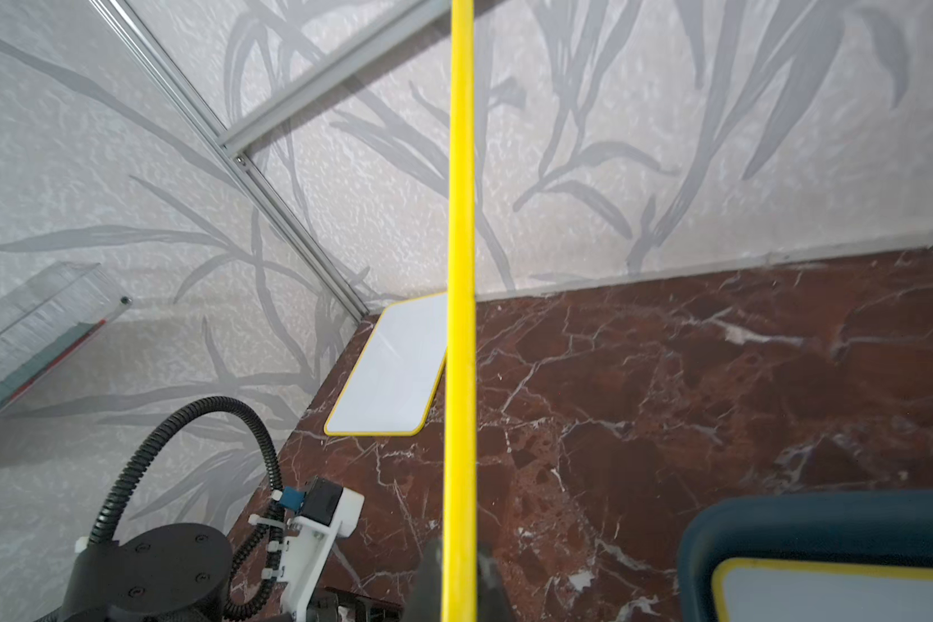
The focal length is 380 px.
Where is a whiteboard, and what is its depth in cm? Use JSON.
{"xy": [385, 399], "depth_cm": 62.7}
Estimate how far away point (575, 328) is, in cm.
53.1
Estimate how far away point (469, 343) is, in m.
0.077
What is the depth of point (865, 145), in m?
0.376
